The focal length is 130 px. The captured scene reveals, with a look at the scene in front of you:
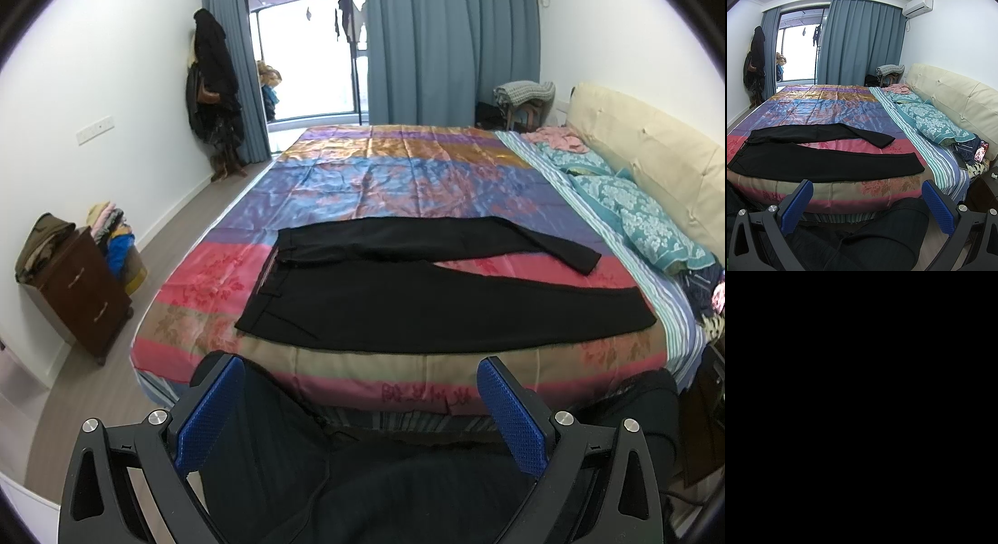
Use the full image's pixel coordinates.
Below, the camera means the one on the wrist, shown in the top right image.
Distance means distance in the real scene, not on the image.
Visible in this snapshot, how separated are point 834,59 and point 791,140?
2282 millimetres

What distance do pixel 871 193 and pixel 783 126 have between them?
634mm

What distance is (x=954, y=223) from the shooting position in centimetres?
5.2

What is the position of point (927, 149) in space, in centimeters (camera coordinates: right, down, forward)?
(37.6, 7.9, 68.0)

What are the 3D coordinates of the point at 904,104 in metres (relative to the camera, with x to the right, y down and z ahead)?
(0.403, -0.308, 1.184)

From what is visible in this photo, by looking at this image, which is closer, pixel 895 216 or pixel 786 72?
pixel 895 216

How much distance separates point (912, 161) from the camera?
1.791 feet

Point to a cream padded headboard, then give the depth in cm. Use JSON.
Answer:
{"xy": [958, 98], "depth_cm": 83.4}

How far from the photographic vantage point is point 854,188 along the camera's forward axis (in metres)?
0.422

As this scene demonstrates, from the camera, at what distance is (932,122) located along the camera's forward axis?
777 millimetres

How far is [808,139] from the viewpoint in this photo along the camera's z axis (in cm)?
60.9

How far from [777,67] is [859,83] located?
2.246m

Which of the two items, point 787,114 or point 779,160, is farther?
point 787,114

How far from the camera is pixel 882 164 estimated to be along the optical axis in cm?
52.1

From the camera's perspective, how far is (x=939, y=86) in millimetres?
1057

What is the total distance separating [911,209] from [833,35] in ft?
9.283

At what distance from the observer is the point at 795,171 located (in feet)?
1.388

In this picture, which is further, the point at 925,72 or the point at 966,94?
the point at 925,72
